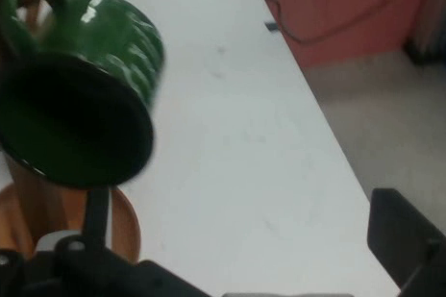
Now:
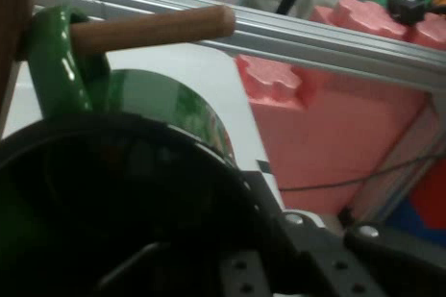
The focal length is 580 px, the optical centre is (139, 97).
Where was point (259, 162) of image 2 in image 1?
[266, 25]
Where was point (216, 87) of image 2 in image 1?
out of view
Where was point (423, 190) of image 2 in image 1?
out of view
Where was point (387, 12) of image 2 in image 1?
out of view
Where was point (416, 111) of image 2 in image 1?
out of view
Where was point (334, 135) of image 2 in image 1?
out of view
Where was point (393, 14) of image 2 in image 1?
out of view
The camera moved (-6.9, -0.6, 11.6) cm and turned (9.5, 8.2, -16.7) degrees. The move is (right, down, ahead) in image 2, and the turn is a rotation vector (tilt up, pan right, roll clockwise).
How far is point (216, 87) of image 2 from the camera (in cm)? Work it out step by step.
In image 1: out of view, so can't triangulate
Depth ~ 69.8 cm
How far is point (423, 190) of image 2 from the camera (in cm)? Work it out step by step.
In image 1: out of view, so can't triangulate
Depth ~ 132.0 cm
